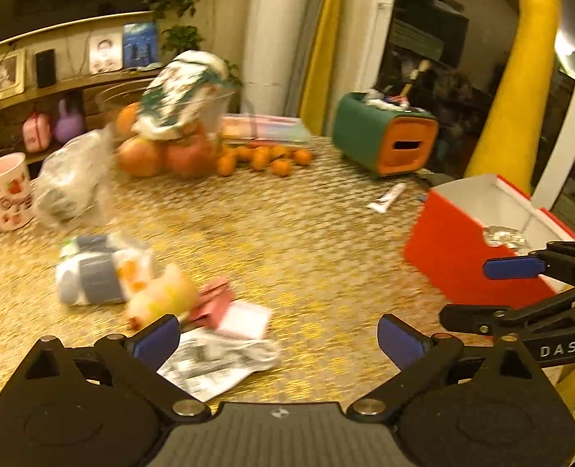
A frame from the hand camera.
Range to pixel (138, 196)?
I'd say 44.1 centimetres.
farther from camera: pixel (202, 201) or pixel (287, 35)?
Pixel (287, 35).
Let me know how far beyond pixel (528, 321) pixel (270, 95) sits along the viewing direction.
Looks like 151.0 centimetres.
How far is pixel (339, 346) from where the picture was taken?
It's roughly 28.9 centimetres from the lens.
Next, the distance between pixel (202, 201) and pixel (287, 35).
The distance is about 142.2 centimetres.
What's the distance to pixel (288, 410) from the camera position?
It's about 5.7 centimetres away.
